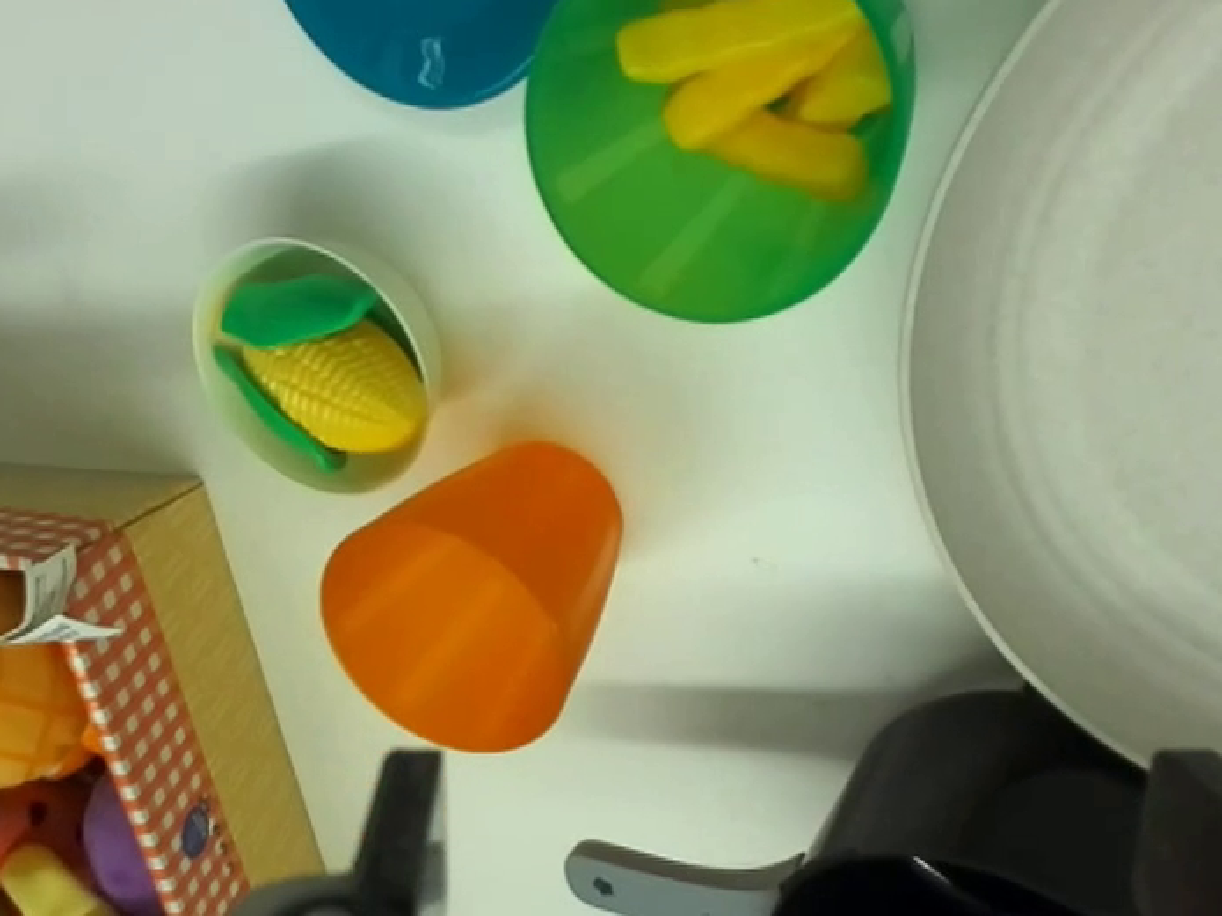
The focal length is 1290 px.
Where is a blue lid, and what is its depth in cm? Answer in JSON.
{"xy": [433, 46], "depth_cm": 33.4}
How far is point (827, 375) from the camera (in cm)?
35.1
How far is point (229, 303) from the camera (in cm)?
38.0
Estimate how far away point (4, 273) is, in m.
0.453
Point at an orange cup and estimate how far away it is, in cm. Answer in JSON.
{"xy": [465, 586], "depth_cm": 36.5}
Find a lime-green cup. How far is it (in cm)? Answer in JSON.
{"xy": [714, 243], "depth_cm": 27.8}
